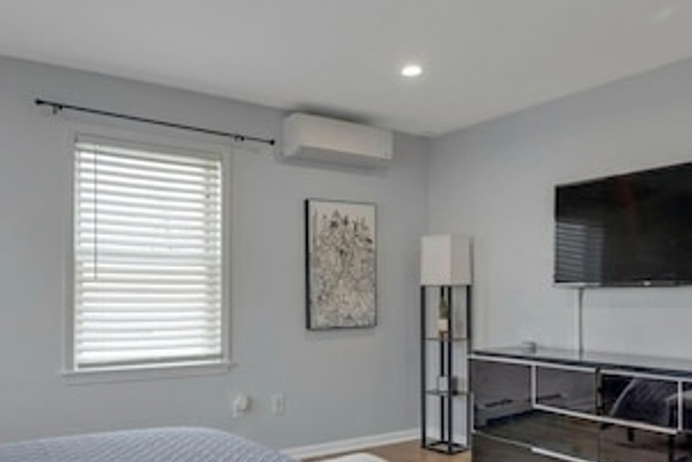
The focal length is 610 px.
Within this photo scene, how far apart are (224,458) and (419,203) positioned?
3494mm

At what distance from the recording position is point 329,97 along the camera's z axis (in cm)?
415

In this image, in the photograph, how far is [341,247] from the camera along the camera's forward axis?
14.8ft

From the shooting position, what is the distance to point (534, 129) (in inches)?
178

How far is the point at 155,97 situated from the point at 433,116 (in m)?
2.00

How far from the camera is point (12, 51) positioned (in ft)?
10.5

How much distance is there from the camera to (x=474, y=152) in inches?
192

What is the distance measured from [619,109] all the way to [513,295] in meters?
1.34

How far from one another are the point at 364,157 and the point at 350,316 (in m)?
1.15

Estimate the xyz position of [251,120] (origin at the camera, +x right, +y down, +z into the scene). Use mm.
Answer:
(-659, -722, 4190)

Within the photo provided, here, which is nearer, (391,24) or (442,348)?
(391,24)

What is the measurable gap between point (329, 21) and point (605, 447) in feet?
8.47

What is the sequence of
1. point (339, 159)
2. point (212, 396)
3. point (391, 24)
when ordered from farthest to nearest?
point (339, 159)
point (212, 396)
point (391, 24)

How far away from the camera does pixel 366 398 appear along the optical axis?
459 centimetres

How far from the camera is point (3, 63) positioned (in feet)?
10.6

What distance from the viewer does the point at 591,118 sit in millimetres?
4202

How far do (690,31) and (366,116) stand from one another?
1950 mm

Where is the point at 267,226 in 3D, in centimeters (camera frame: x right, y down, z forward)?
(-55, -2, 418)

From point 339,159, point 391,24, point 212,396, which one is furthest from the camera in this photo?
point 339,159

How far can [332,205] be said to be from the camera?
4.50 meters

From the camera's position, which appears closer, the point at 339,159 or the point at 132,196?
the point at 132,196

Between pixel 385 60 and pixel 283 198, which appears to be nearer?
pixel 385 60

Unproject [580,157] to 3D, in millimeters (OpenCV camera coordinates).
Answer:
(1452, -434, 4231)
